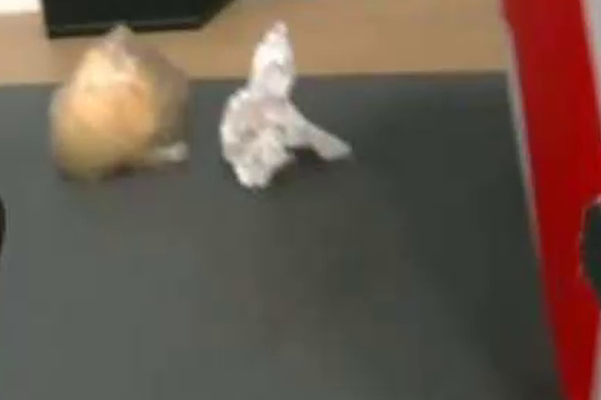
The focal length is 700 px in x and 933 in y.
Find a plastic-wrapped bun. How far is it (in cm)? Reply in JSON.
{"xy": [121, 107], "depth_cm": 46.1}
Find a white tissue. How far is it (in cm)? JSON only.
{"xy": [265, 128], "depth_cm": 44.0}
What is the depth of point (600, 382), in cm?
19.4
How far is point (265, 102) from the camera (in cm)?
43.5
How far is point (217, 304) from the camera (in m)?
0.35
